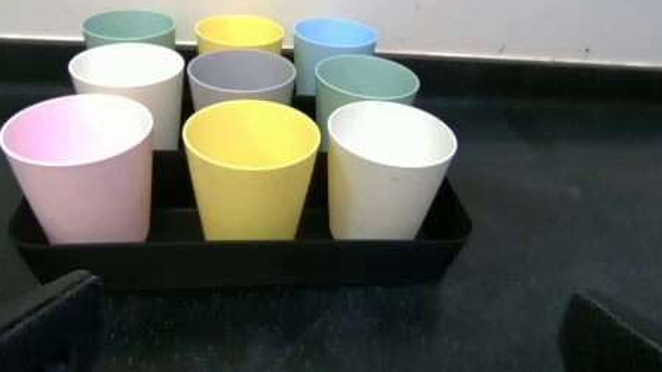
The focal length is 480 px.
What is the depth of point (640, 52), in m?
0.53
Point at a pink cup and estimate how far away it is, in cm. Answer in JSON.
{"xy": [80, 168], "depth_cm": 23.3}
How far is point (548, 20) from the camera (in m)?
0.49
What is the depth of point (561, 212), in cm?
37.3
